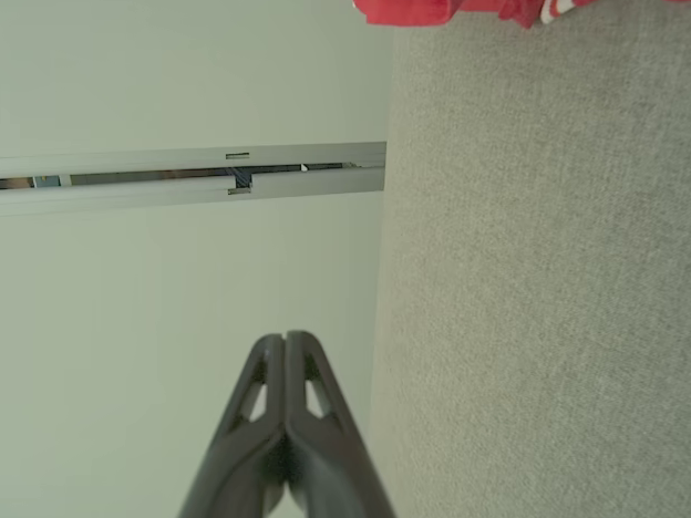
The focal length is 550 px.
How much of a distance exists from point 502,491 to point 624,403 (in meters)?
0.103

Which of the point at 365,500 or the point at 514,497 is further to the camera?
the point at 514,497

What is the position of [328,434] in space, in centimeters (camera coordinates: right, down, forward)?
(-0.2, 2.5, 7.7)

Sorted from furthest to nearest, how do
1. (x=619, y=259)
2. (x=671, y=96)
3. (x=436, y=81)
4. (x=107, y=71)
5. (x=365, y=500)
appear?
1. (x=107, y=71)
2. (x=436, y=81)
3. (x=619, y=259)
4. (x=671, y=96)
5. (x=365, y=500)

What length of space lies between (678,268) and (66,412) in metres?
0.958

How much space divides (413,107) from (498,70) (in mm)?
119

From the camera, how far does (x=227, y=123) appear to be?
794mm

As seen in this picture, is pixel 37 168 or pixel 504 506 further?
pixel 37 168

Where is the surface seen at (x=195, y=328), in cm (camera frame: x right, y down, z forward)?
(-24.7, 11.5, 88.8)

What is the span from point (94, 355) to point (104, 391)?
0.074 meters

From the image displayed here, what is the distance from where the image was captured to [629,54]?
191 millimetres

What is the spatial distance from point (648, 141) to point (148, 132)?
0.706 m

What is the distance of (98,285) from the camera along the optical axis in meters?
0.816

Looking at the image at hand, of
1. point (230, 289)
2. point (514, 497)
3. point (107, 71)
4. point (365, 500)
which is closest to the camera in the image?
point (365, 500)

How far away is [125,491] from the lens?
0.990 m

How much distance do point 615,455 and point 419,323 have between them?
0.184 m

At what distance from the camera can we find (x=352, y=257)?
90.5 centimetres

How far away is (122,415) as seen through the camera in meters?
0.921

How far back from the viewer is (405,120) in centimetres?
39.9

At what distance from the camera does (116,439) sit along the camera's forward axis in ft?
3.072

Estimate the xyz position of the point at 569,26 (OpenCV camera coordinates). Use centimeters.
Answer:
(8.0, -8.4, 21.7)

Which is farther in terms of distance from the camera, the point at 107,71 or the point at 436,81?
the point at 107,71

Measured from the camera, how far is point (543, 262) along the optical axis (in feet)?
0.783
